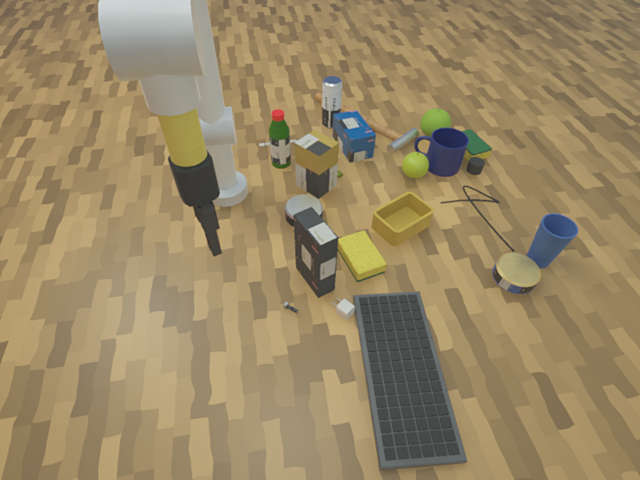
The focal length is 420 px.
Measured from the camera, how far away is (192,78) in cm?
44.9

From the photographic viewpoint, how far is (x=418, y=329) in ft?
2.467

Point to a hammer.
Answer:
(382, 130)

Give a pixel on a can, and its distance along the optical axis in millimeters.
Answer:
(516, 273), 813 millimeters

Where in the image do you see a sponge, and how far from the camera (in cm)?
(361, 256), 84.2 cm

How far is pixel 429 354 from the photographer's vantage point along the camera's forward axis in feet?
2.354

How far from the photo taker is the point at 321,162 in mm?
917

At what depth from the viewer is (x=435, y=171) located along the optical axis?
105.3 centimetres

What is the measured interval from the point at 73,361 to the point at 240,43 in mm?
1259

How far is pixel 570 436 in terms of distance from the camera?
0.647m

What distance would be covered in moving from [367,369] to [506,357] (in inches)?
9.83

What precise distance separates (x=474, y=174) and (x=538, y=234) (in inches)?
11.39

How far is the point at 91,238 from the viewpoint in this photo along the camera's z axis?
90.4cm

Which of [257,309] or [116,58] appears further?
[257,309]

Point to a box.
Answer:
(315, 251)

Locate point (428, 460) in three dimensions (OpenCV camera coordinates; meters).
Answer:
(0.159, 0.322, 0.610)

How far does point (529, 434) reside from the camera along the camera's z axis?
25.52 inches

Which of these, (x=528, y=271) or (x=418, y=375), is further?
(x=528, y=271)

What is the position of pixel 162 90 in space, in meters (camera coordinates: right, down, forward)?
(-0.164, -0.156, 0.435)

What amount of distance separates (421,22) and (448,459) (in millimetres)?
1646

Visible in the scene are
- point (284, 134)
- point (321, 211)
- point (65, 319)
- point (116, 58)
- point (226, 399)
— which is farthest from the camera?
point (284, 134)
